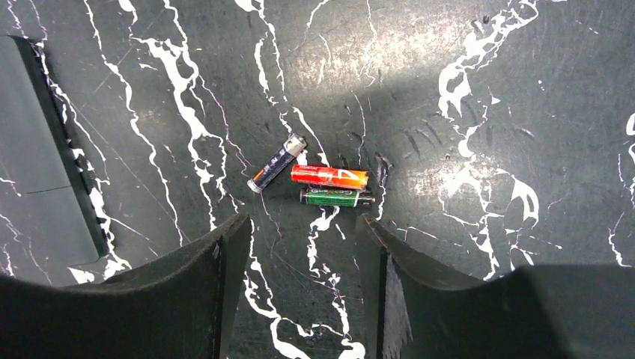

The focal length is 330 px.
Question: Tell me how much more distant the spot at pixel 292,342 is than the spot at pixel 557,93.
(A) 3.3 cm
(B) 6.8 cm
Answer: (B) 6.8 cm

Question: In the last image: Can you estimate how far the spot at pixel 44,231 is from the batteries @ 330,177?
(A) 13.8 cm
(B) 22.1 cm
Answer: (B) 22.1 cm

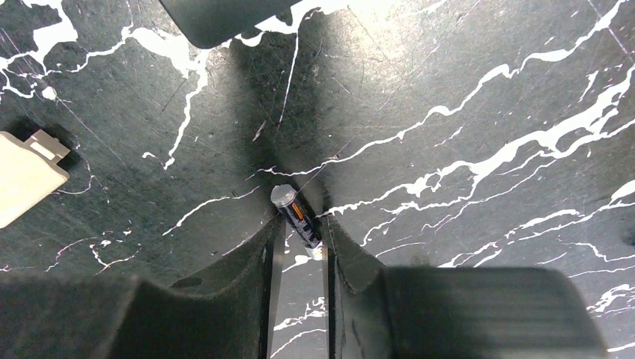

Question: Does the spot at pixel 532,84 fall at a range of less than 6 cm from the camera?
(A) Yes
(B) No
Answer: (B) No

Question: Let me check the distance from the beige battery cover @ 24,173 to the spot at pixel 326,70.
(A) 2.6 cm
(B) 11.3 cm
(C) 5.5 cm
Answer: (B) 11.3 cm

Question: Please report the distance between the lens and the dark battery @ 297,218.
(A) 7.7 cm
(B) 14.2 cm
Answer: (B) 14.2 cm

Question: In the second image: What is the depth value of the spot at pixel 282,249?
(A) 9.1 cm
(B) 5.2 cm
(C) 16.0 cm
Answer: (C) 16.0 cm

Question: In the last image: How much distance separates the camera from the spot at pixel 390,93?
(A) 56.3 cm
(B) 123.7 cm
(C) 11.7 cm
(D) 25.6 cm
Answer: (C) 11.7 cm

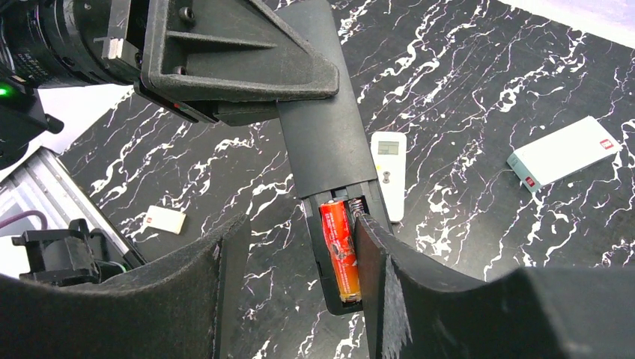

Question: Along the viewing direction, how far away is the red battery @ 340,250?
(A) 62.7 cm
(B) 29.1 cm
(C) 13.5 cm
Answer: (C) 13.5 cm

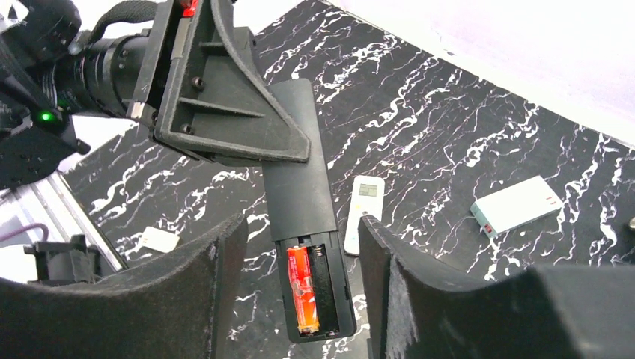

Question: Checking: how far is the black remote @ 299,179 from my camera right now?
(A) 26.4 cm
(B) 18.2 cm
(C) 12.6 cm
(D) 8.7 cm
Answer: (B) 18.2 cm

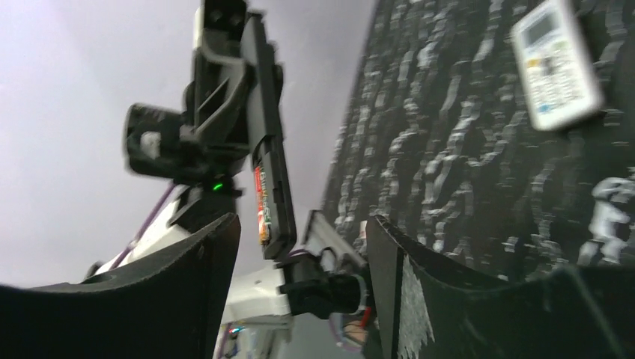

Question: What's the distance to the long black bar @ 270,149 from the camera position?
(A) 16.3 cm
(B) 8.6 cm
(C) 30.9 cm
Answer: (A) 16.3 cm

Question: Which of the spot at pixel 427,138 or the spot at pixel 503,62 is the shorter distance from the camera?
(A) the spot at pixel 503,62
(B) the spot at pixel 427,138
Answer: (A) the spot at pixel 503,62

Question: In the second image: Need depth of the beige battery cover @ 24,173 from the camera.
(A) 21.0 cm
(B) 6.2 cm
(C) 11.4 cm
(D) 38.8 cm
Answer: (C) 11.4 cm

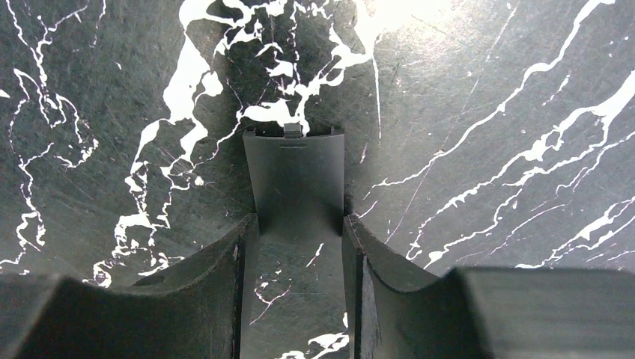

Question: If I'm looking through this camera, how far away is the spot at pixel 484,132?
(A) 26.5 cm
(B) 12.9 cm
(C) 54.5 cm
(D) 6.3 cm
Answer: (B) 12.9 cm

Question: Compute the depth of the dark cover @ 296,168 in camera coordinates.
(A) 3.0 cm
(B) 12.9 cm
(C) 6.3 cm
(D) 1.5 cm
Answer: (B) 12.9 cm

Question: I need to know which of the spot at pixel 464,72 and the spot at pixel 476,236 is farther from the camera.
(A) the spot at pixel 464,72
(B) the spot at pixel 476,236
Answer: (B) the spot at pixel 476,236

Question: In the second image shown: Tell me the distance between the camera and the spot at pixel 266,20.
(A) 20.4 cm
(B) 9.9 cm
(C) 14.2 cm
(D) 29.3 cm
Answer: (B) 9.9 cm

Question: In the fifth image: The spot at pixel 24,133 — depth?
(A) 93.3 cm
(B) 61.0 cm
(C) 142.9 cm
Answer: (B) 61.0 cm

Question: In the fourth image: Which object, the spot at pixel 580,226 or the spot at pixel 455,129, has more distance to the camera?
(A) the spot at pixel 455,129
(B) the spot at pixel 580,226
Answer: (A) the spot at pixel 455,129

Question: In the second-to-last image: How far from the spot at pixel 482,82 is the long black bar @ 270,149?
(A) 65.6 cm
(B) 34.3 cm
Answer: (B) 34.3 cm

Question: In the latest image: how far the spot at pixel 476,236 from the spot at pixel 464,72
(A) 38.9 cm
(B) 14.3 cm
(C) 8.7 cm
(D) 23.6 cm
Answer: (C) 8.7 cm

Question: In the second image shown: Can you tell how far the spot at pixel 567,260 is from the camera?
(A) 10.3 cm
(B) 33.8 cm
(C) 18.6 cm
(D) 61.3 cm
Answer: (C) 18.6 cm

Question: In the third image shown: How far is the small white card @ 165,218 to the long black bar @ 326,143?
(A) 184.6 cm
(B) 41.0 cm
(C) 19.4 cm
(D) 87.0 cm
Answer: (B) 41.0 cm

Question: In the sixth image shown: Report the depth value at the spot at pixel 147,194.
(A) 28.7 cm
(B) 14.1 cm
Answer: (B) 14.1 cm

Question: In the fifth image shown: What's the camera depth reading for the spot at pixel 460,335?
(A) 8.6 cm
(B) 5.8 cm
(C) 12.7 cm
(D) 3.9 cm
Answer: (B) 5.8 cm

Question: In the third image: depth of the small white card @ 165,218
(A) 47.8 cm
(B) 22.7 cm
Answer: (A) 47.8 cm

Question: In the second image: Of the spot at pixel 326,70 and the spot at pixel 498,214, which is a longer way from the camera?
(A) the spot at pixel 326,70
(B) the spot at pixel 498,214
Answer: (B) the spot at pixel 498,214

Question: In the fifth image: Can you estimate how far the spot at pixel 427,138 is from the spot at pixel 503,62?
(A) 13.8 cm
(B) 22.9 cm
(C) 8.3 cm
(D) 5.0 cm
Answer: (A) 13.8 cm

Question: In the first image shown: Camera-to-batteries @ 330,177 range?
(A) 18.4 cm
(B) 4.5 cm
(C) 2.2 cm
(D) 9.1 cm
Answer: (A) 18.4 cm

